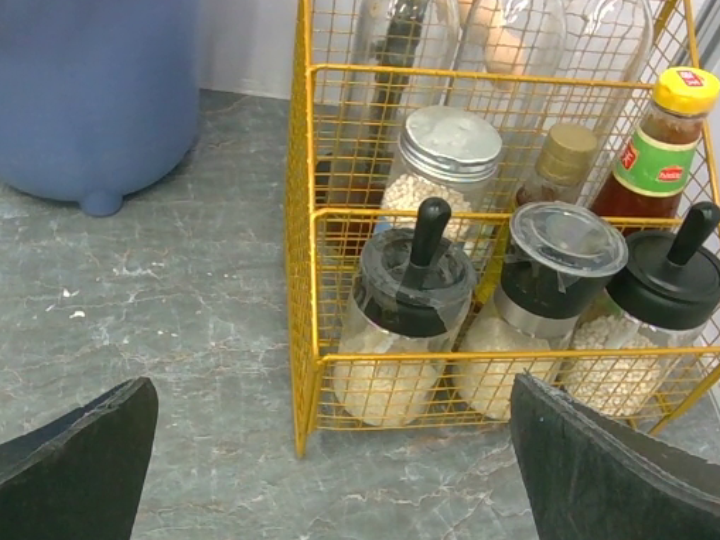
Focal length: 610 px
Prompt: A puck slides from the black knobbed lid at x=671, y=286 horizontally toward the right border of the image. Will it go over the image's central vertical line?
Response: no

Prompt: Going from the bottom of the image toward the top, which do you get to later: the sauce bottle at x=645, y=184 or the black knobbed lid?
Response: the sauce bottle

